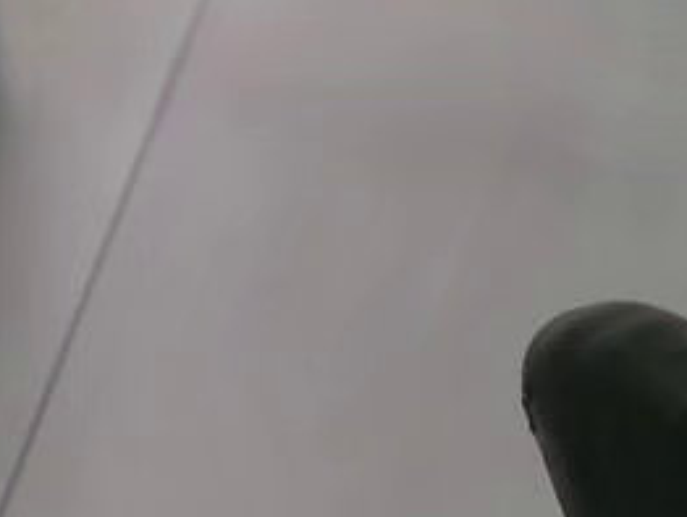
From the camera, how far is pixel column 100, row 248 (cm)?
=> ~76.1 cm
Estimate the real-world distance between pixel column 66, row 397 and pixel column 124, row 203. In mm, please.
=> ~156 mm
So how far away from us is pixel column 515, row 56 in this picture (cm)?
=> ~88.2 cm
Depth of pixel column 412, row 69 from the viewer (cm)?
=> ~86.0 cm
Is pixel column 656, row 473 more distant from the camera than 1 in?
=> yes
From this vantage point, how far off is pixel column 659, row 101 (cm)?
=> ~89.2 cm
